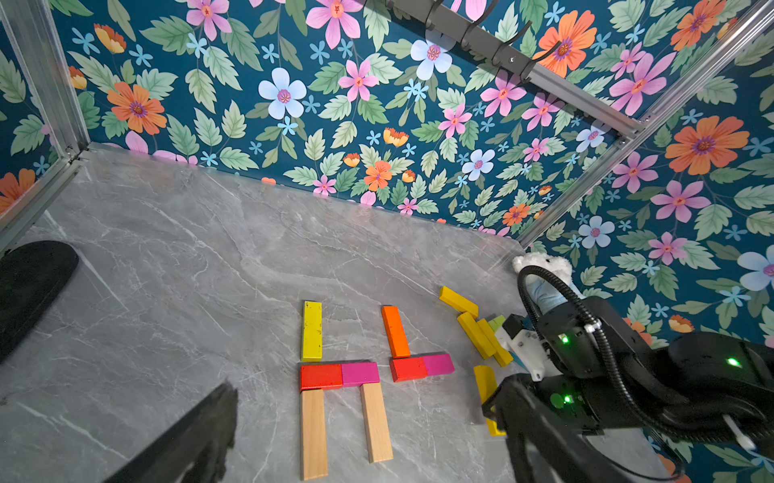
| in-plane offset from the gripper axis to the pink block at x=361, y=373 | left: 0.02 m, then down: 0.26 m |
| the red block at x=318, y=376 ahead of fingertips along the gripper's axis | 0.20 m |
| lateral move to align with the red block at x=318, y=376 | left: 0.08 m |
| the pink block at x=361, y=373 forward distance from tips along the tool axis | 0.22 m |
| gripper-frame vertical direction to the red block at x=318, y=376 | down |
